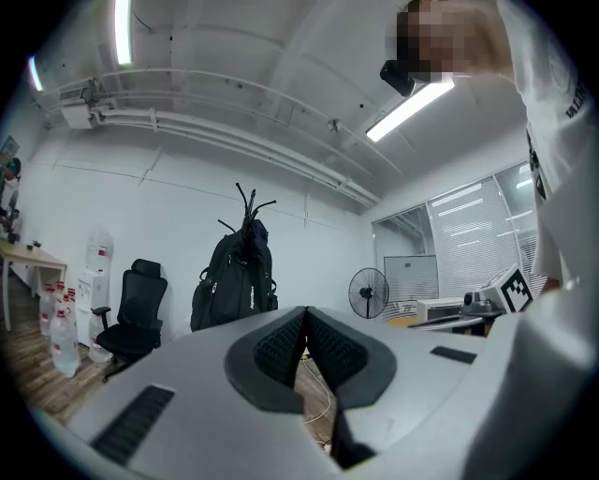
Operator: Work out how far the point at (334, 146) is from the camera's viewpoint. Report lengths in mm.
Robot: roughly 2444 mm
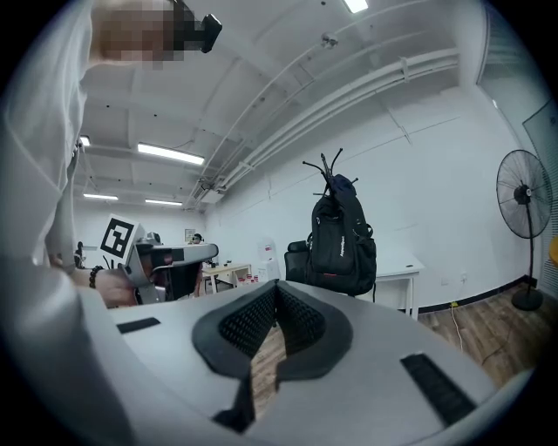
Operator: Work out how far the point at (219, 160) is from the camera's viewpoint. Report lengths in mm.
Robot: roughly 3300 mm
